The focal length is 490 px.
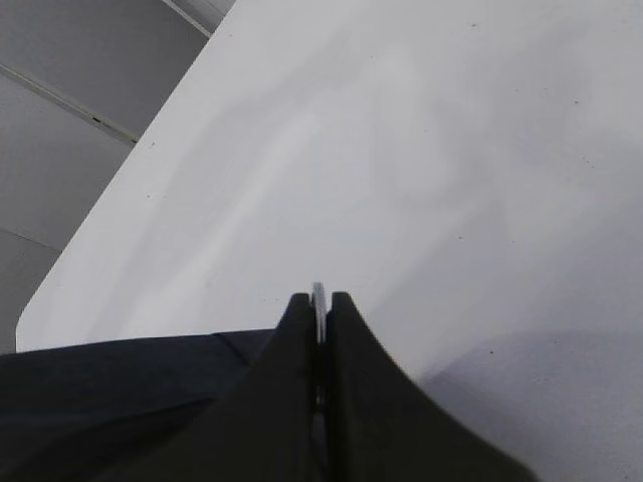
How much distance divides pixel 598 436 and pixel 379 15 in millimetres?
384

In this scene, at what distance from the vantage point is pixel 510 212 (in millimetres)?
277

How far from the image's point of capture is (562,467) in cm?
20.2

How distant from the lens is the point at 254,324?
376 mm

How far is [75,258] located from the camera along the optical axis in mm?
705

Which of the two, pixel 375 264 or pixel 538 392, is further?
pixel 375 264

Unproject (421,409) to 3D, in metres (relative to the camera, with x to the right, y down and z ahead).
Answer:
(0.014, 0.027, 0.072)

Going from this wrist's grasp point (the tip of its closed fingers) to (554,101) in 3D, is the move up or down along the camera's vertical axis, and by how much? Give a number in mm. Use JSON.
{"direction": "up", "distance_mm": 96}

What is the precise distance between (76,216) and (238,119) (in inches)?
37.27

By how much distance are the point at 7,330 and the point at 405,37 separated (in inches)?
50.45

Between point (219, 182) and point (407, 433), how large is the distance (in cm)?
47.8

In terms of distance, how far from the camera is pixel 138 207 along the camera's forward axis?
25.07 inches

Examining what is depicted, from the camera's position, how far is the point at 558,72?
11.80 inches

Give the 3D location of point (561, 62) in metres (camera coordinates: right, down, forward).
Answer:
(0.144, -0.097, 0.302)

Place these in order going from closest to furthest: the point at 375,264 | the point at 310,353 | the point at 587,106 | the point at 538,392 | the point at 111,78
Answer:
1. the point at 310,353
2. the point at 538,392
3. the point at 587,106
4. the point at 375,264
5. the point at 111,78

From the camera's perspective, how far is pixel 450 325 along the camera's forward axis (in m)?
0.268

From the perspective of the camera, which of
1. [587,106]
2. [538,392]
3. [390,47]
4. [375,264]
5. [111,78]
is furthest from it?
[111,78]

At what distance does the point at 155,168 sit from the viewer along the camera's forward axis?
657 millimetres

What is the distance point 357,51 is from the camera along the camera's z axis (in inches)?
18.00

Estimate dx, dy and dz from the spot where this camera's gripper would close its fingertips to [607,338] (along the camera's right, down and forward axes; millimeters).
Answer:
(124, 25, 94)

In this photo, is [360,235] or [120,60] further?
[120,60]

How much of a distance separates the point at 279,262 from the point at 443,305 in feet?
0.507

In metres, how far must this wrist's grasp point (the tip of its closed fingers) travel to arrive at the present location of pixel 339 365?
0.036

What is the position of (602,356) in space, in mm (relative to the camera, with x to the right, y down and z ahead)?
(119, 57, 212)

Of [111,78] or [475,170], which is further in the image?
[111,78]

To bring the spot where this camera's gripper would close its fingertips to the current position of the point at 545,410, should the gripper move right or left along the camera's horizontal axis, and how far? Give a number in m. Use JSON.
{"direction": "right", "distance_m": 0.098}

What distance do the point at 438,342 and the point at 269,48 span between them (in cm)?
43.5
